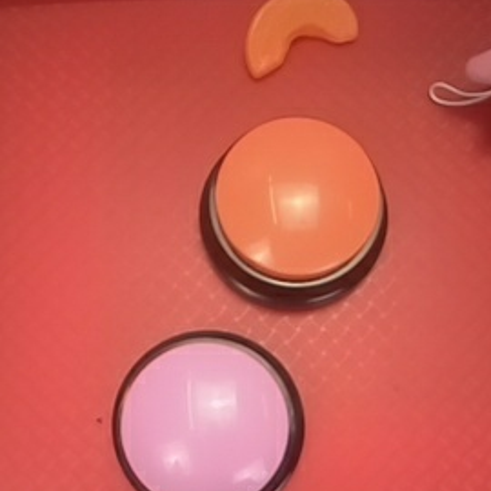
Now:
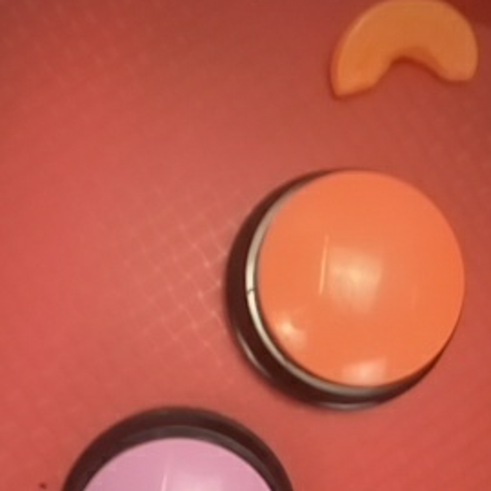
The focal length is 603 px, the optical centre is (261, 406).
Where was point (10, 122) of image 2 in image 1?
[21, 162]
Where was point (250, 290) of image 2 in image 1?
[217, 230]
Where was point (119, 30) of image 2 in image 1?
[84, 77]
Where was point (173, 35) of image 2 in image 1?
[124, 69]
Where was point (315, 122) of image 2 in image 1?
[243, 102]
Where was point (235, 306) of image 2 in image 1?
[212, 247]
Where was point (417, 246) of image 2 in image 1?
[331, 160]
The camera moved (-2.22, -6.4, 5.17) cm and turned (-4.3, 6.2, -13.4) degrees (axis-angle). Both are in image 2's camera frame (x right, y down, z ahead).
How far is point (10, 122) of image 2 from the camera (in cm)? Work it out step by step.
In image 1: (21, 162)
Lens distortion: too large to triangulate
Depth by eye ~ 21.1 cm
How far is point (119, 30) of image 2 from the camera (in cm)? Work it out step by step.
In image 1: (84, 77)
Lens distortion: too large to triangulate
Depth by eye ~ 21.5 cm
